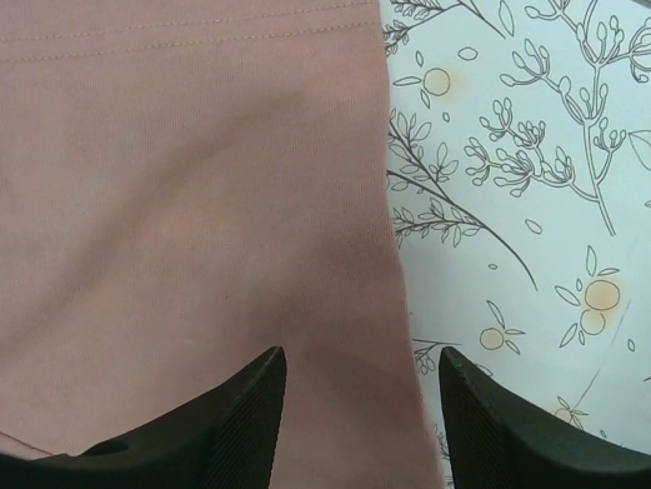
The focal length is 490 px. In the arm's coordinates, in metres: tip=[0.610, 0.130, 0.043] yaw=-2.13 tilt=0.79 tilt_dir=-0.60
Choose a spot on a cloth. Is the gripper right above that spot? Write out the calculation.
Cloth: pixel (178, 203)
Spot straight below the gripper: (359, 345)
Gap right in the image ≈ -0.061 m
Gap up in the image ≈ 0.049 m
Image right, in the arm's axes = (cos(yaw), sin(yaw)) = (cos(-2.13), sin(-2.13)) = (-0.531, -0.848)
Image up, in the arm's axes = (-sin(yaw), cos(yaw)) = (0.848, -0.531)
Move = gap right × image right + gap up × image up = -0.061 × (-0.531, -0.848) + 0.049 × (0.848, -0.531) = (0.074, 0.026) m
New position = tip + move = (0.610, 0.130) + (0.074, 0.026) = (0.684, 0.156) m
Length of the move = √(0.074² + 0.026²) = 0.078 m
Lined up (within 0.02 m)? 0.078 ≥ 0.02, so no
